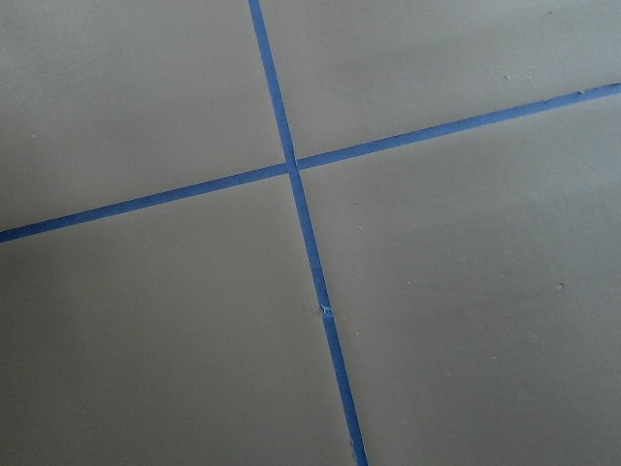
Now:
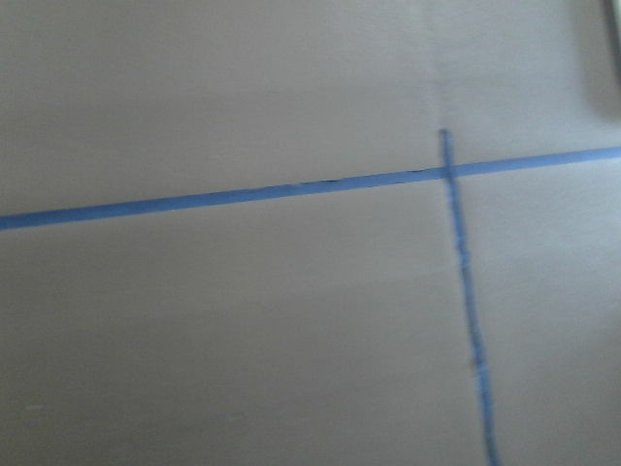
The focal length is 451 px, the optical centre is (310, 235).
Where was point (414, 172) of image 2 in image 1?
out of view
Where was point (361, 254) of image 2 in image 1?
out of view
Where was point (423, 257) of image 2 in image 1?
out of view
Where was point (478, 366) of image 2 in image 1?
out of view
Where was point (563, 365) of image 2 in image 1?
out of view
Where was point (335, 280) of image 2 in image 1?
out of view
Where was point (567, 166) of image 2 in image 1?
out of view
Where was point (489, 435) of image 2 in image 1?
out of view
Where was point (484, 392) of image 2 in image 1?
out of view
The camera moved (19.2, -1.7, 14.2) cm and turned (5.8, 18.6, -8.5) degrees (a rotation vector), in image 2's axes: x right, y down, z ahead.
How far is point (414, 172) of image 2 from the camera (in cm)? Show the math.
Same point in image 1: out of view, so can't triangulate
Estimated depth ≈ 38.1 cm
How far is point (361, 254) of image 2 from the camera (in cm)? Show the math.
Same point in image 1: out of view, so can't triangulate
Estimated depth ≈ 35.9 cm
